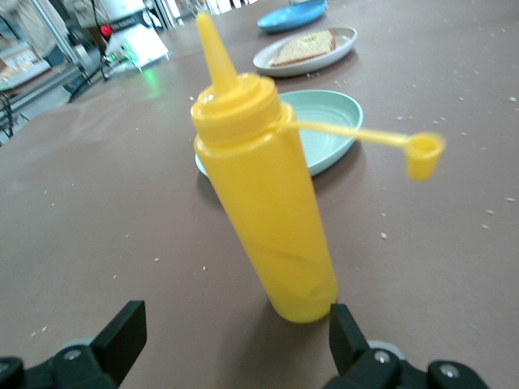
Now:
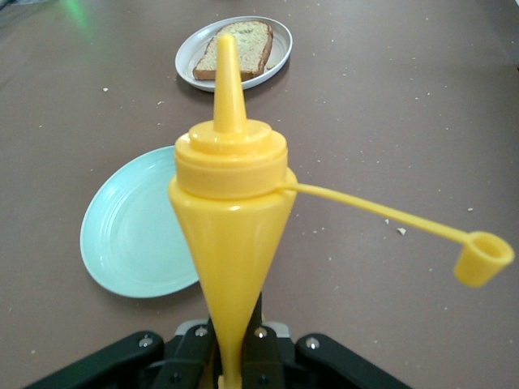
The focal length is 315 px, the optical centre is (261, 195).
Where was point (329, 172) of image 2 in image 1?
[428, 88]
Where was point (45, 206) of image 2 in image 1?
[150, 167]
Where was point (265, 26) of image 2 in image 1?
[327, 31]
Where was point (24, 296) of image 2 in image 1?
[141, 223]
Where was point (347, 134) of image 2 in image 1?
[433, 67]
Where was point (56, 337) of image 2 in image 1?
[180, 243]
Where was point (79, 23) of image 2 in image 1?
[161, 76]
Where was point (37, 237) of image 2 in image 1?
[147, 186]
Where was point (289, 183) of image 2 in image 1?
moved
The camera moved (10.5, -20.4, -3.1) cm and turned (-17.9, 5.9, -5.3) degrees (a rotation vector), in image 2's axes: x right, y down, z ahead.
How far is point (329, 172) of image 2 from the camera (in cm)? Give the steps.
In image 1: (428, 88)
Lens distortion: small
Corrected for the turn = (428, 88) rotated by (17.9, -5.9, 5.3) degrees = (426, -11)
Shift in y = -11 - 172 = -183 px
Pixels from centre = -11 - 195 = -206 px
Depth = (focal length · move down - pixels from centre · move ahead) / shift = (315 · (-20.4) - (-206) · (-3.1)) / (-183) = (-6426 - 638.6) / (-183) = -7064.6 / (-183) = 38.6 cm
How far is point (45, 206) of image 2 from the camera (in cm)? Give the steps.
In image 1: (150, 167)
Lens distortion: small
Corrected for the turn = (150, 167) rotated by (17.9, -5.9, 5.3) degrees = (108, 44)
Shift in y = 44 - 206 = -162 px
Pixels from centre = 44 - 195 = -151 px
Depth = (focal length · move down - pixels from centre · move ahead) / shift = (315 · (-20.4) - (-151) · (-3.1)) / (-162) = (-6426 - 468.1) / (-162) = -6894.1 / (-162) = 42.6 cm
